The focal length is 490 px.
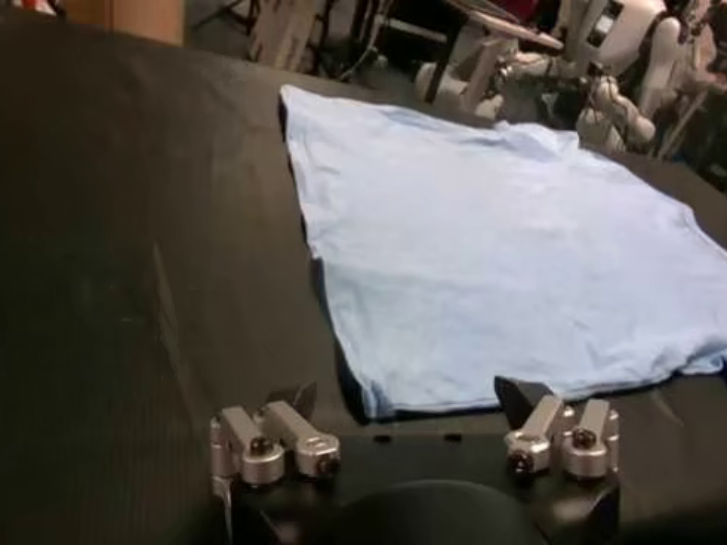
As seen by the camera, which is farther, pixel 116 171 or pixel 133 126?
pixel 133 126

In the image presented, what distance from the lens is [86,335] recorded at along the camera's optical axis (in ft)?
0.829

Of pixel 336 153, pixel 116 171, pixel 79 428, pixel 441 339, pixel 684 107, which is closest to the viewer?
pixel 79 428

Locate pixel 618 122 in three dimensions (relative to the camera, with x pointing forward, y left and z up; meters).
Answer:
(1.738, -0.940, 0.554)

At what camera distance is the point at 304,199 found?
0.403 metres

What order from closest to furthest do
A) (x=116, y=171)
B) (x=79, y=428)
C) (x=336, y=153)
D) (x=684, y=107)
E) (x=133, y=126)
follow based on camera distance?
(x=79, y=428) < (x=116, y=171) < (x=133, y=126) < (x=336, y=153) < (x=684, y=107)

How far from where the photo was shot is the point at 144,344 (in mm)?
258

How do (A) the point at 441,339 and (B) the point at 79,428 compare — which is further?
(A) the point at 441,339

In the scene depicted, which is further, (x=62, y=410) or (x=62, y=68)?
(x=62, y=68)

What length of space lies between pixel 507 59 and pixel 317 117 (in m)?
1.843

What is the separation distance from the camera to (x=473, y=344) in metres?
0.325

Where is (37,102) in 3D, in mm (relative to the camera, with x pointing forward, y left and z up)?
(400, 260, 136)

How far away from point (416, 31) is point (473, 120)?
11.499ft

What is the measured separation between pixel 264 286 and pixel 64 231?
123 mm

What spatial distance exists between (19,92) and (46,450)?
1.080 feet

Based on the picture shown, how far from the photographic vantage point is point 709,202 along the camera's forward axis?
0.754 meters

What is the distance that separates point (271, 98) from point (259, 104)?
0.024 meters

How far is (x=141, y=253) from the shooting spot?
0.307 m

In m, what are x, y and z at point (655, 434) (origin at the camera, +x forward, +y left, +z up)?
(0.308, -0.193, -0.107)

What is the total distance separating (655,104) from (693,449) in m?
1.943

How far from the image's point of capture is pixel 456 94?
2900 millimetres

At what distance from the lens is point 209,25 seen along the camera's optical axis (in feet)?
10.727

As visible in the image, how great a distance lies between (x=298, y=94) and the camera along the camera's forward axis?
1.810 feet
